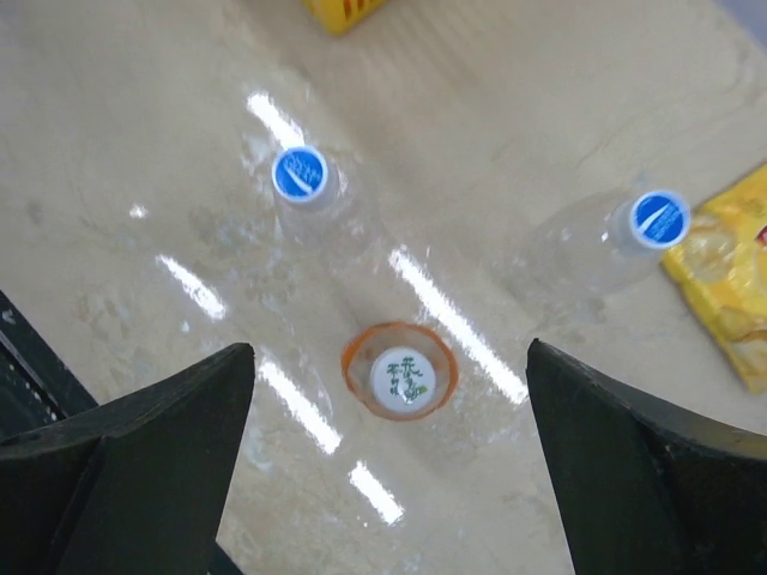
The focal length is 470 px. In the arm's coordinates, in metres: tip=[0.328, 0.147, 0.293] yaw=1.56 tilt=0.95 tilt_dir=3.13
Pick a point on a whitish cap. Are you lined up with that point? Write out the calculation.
Whitish cap: at (402, 375)
Where the gripper would land if it went straight down: (389, 345)
Offset right in the image ~ 0.005 m
Offset up in the image ~ -0.013 m
Image right, in the arm's axes = (cos(yaw), sin(yaw)) = (cos(1.56), sin(1.56)) = (0.011, 1.000)
Image up, in the arm's axes = (-sin(yaw), cos(yaw)) = (-1.000, 0.011)
Move = offset right * image right + offset up * image up = 0.005 * (0.011, 1.000) + (-0.013) * (-1.000, 0.011) = (0.013, 0.005) m
Target = tip + move = (0.328, 0.147) + (0.013, 0.005) = (0.341, 0.152) m
Distance to move = sqrt(0.013**2 + 0.005**2) = 0.014 m
Lined up (within 0.02 m)? 0.014 < 0.02, so yes
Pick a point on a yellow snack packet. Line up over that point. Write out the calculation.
Yellow snack packet: at (730, 271)
Where the gripper would land if it went straight down: (389, 345)
Offset right in the image ~ 0.302 m
Offset up in the image ~ 0.057 m
Image right, in the arm's axes = (cos(yaw), sin(yaw)) = (cos(1.56), sin(1.56)) = (0.011, 1.000)
Image up, in the arm's axes = (-sin(yaw), cos(yaw)) = (-1.000, 0.011)
Move = offset right * image right + offset up * image up = 0.302 * (0.011, 1.000) + 0.057 * (-1.000, 0.011) = (-0.054, 0.303) m
Target = tip + move = (0.328, 0.147) + (-0.054, 0.303) = (0.274, 0.450) m
Distance to move = sqrt((-0.054)**2 + 0.303**2) = 0.308 m
Lined up to begin with (within 0.02 m)? 0.308 >= 0.02, so no
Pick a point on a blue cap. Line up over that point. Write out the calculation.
Blue cap: at (658, 217)
Where the gripper would land if it went straight down: (389, 345)
Offset right in the image ~ 0.134 m
Offset up in the image ~ 0.062 m
Image right, in the arm's axes = (cos(yaw), sin(yaw)) = (cos(1.56), sin(1.56)) = (0.011, 1.000)
Image up, in the arm's axes = (-sin(yaw), cos(yaw)) = (-1.000, 0.011)
Move = offset right * image right + offset up * image up = 0.134 * (0.011, 1.000) + 0.062 * (-1.000, 0.011) = (-0.061, 0.135) m
Target = tip + move = (0.328, 0.147) + (-0.061, 0.135) = (0.267, 0.282) m
Distance to move = sqrt((-0.061)**2 + 0.135**2) = 0.148 m
Lined up to begin with (within 0.02 m)? 0.148 >= 0.02, so no
